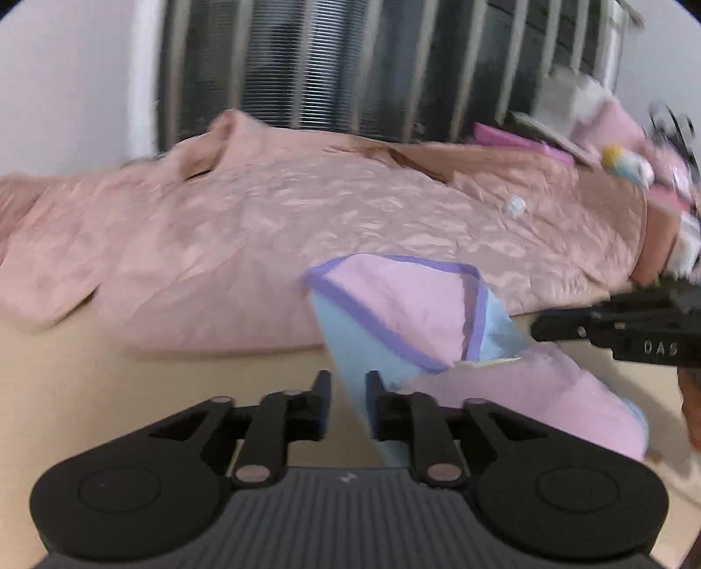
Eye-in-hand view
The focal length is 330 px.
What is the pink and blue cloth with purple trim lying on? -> It is lying on the beige surface.
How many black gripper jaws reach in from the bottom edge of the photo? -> Two jaws
Please report the distance between the lens and the beige counter near <132, 394>. -> 15.2 cm
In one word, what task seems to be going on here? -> Folding
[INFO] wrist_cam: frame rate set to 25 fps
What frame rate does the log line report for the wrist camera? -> The log line reports a frame rate of 25 fps.
